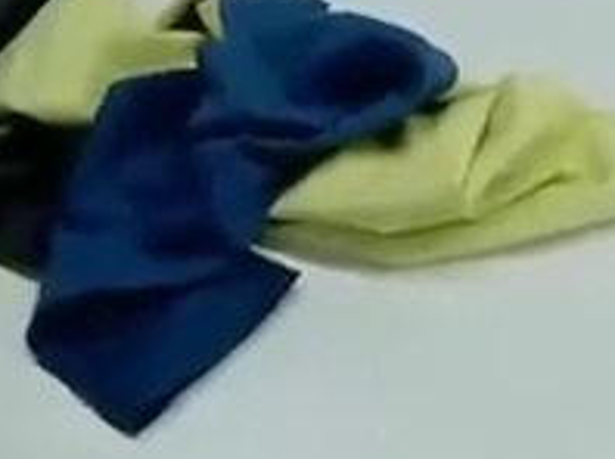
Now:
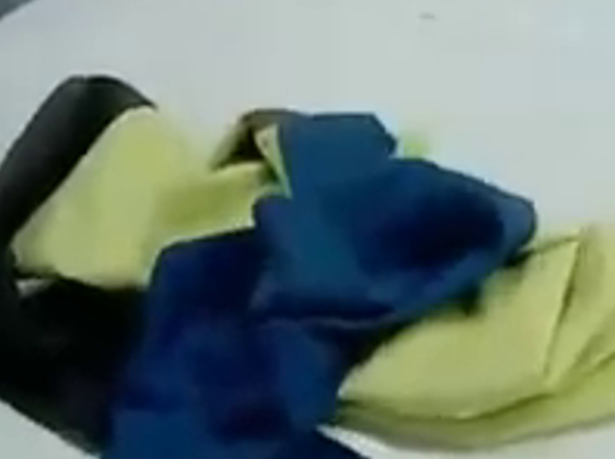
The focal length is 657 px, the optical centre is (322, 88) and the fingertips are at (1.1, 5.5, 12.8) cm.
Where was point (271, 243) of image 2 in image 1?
[210, 78]
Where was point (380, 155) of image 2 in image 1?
[312, 12]
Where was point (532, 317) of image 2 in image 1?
[450, 152]
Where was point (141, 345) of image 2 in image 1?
[82, 170]
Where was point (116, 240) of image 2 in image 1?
[65, 81]
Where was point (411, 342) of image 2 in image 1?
[337, 169]
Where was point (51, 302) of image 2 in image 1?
[2, 146]
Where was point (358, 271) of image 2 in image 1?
[288, 103]
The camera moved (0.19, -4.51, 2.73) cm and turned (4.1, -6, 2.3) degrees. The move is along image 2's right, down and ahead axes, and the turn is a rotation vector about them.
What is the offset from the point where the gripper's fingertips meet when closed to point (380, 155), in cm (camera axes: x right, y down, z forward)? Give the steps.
Same point in image 1: (312, 12)
Lens distortion: small
Corrected for the turn = (312, 12) rotated by (-4.1, 6, -2.3) degrees = (379, 58)
Disparity in y = 58 − 155 = -97 px
Pixels from centre = 58 − 88 = -30 px
Depth = (focal length × move down − pixels from centre × move ahead) / disparity = (657 × (-4.51) − (-30) × 2.73) / (-97) = (-2963.07 − (-81.9)) / (-97) = -2881.17 / (-97) = 29.7 cm
Right of the camera = (x − centre x) × depth / focal length = (380 − 322) × 29.7 / 657 = 2.6 cm
Down from the camera = (y − centre y) × depth / focal length = (155 − 88) × 29.7 / 657 = 3.0 cm
Offset = (right, down, depth) − fingertips = (2.6, 3.0, 29.7) − (1.1, 5.5, 12.8) = (1.5, -2.5, 16.9) cm
If I closed now, would that point be between the fingertips? no
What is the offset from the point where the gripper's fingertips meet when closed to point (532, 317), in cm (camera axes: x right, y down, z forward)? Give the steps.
Same point in image 1: (450, 152)
Lens distortion: too large to triangulate
Depth by eye ≈ 21.8 cm
Right of the camera ≈ 7.5 cm
Down from the camera ≈ 8.3 cm
Offset = (right, down, depth) − fingertips = (7.5, 8.3, 21.8) − (1.1, 5.5, 12.8) = (6.4, 2.8, 9.0) cm
If I closed now, would that point be between the fingertips? no
